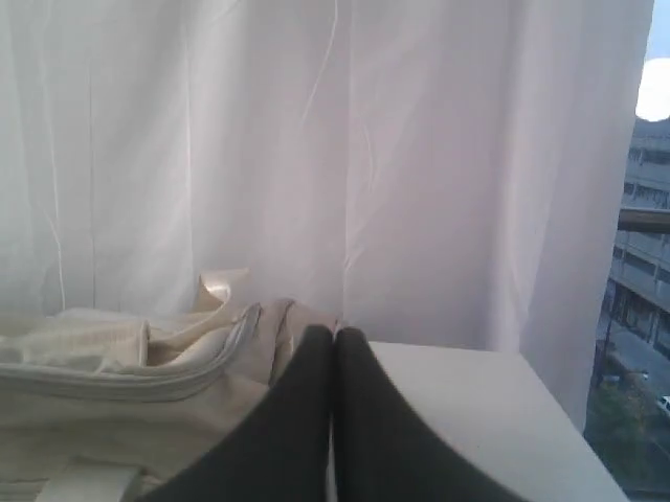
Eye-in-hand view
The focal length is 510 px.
Can you tell how far pixel x=642, y=37 is from the camera? (in millimeters) Roughly is fine. Answer in JSON. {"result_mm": 703}
Estimate depth: pixel x=358, y=483. (in millimeters) Roughly is fine. Answer in JSON. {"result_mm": 63}
Give me the depth of pixel x=563, y=56. (in millimeters) Roughly is fine. Answer in JSON. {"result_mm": 710}
Tell me the distance from the viewpoint to pixel x=581, y=292. (in millimeters) Roughly is fine. Answer in JSON. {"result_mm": 781}
Compute the depth of pixel x=237, y=247 in camera coordinates. (in millimeters) Roughly is fine. Answer in JSON. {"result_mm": 843}
Pixel x=316, y=105 is how far from the camera? (in millimeters) Roughly is fine. Answer in JSON. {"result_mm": 784}
Can you tell how far pixel x=159, y=92 is from the camera? (in millimeters) Roughly is fine. Answer in JSON. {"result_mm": 814}
